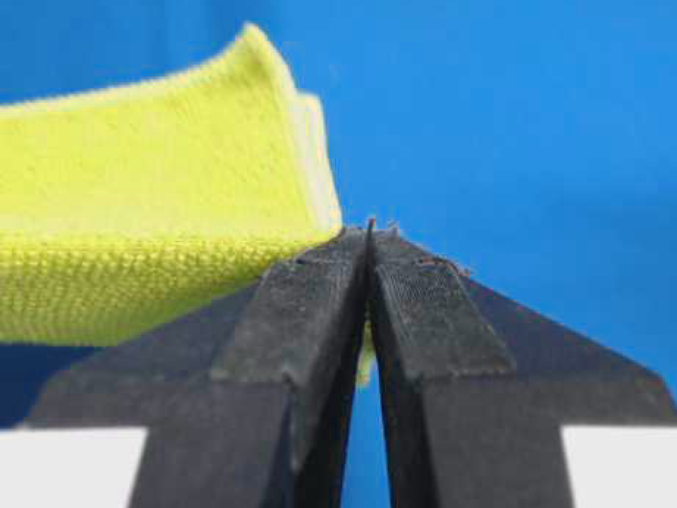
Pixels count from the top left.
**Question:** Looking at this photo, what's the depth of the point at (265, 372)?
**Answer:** Its depth is about 3.7 in.

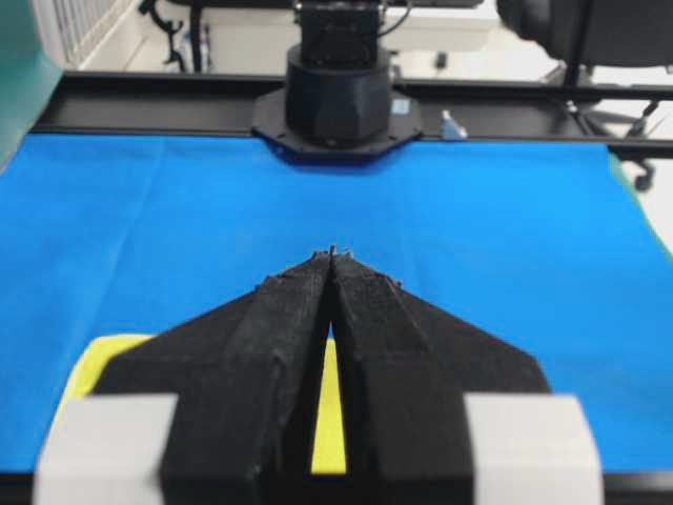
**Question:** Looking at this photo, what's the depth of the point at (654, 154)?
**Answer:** Its depth is about 32.2 in.

